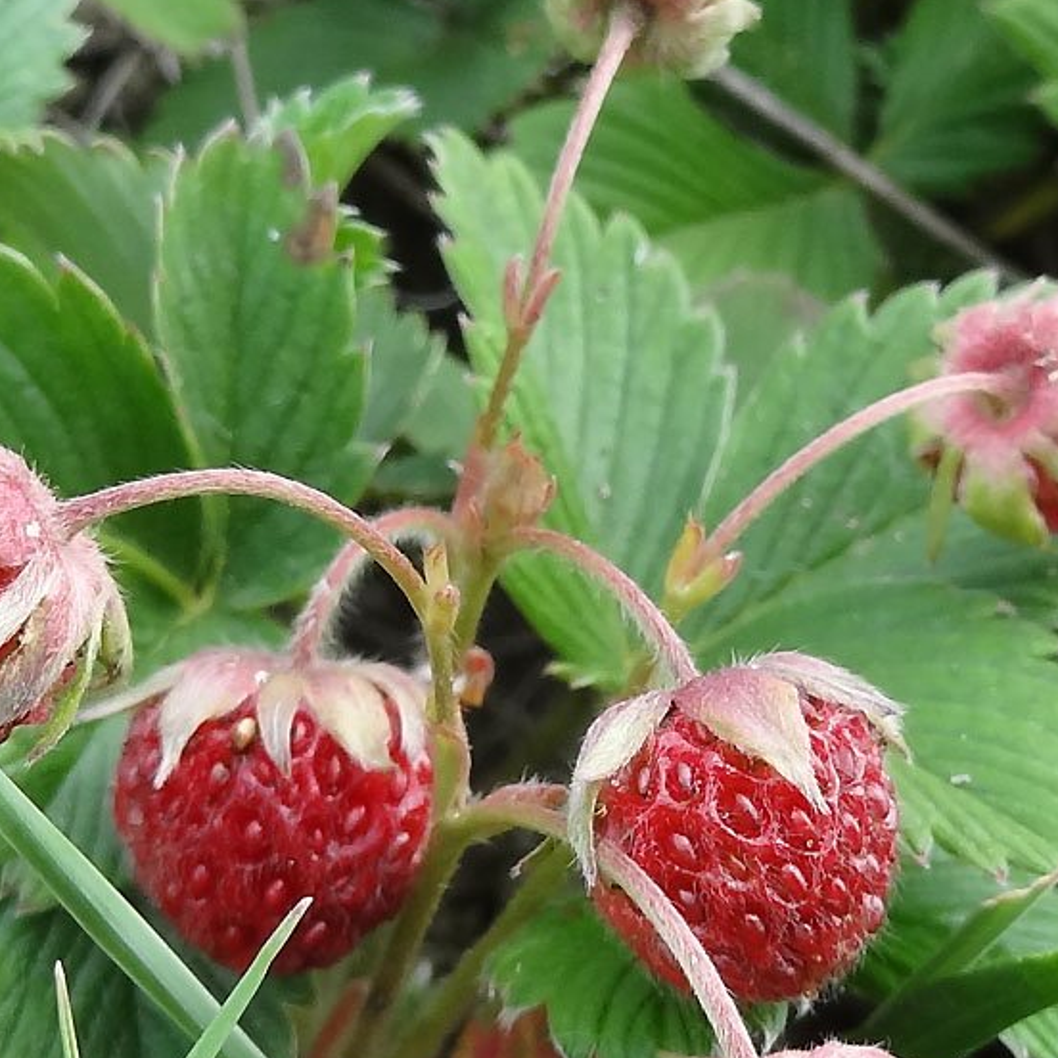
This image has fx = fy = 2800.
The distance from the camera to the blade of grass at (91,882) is 9.1 centimetres.
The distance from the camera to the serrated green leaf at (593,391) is 12.3 centimetres.
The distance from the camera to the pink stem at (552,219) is 10.4 centimetres.
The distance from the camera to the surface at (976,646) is 11.4 centimetres.
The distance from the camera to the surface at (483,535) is 10.5 centimetres.
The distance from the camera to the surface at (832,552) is 12.1 centimetres.
